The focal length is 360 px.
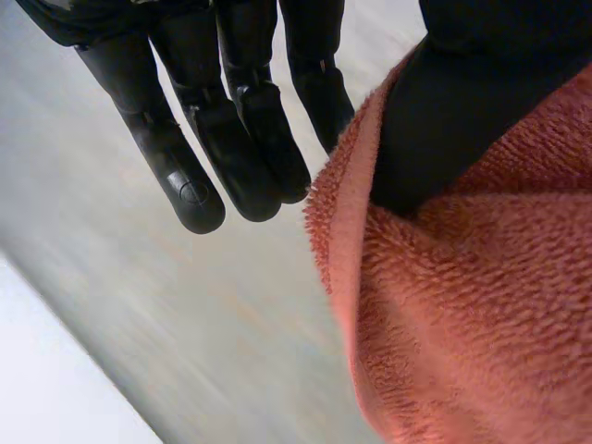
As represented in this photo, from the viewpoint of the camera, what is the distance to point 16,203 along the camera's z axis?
2.413ft

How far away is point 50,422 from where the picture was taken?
0.504 meters

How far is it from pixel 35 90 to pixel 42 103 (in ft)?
0.154

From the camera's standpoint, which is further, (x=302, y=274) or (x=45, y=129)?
(x=45, y=129)

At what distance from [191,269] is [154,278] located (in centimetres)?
6.9

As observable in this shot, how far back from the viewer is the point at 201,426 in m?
0.521

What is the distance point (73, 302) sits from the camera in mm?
638

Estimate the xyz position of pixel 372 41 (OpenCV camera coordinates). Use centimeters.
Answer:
(12.4, -30.4, 59.6)

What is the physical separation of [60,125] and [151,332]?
0.496m

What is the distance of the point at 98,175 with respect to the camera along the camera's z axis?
69.3 cm

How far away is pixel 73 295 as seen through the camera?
2.106 feet

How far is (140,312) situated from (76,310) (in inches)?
5.29

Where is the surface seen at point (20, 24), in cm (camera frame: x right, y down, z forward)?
(-67.6, -49.2, 88.4)

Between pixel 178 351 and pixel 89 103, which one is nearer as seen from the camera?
pixel 178 351

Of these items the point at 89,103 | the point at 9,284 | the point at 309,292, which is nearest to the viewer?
the point at 309,292

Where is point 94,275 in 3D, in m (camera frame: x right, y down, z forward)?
(-0.358, 0.089, 0.640)

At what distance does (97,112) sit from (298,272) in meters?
0.544

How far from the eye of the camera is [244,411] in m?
0.508

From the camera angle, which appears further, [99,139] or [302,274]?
[99,139]

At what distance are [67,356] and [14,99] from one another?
614 mm

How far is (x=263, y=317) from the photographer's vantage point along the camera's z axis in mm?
533

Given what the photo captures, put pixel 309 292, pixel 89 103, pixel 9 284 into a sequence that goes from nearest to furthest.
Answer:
pixel 309 292 → pixel 9 284 → pixel 89 103

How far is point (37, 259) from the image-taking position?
2.247 ft
